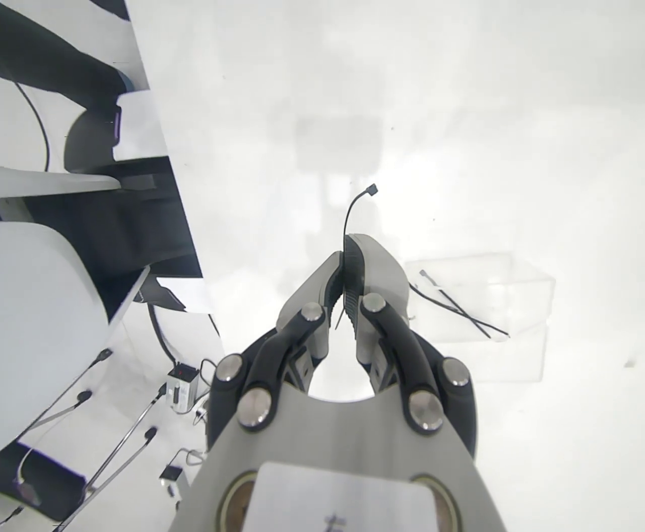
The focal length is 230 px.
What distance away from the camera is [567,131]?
15.7 centimetres

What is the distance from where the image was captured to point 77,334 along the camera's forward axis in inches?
8.45

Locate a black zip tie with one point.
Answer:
[372,190]

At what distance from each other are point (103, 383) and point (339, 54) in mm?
2172

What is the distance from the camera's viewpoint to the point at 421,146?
17.0 centimetres

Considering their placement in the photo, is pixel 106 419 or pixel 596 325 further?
pixel 106 419

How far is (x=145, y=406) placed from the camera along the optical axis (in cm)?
140.8

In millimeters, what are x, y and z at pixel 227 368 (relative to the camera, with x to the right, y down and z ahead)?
(-36, 37, 70)

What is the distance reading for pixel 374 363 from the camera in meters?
0.087

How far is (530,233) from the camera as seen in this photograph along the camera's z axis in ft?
0.593

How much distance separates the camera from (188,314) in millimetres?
1126

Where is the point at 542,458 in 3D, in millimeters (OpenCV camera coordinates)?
(231, 241, 257)

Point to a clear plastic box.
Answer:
(529,282)

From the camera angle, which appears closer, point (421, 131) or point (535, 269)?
point (421, 131)

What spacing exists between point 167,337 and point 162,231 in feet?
3.304

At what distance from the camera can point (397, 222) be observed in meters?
0.191

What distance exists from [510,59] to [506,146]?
0.176 feet

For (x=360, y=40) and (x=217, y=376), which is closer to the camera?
(x=217, y=376)

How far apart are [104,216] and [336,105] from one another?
1.696ft
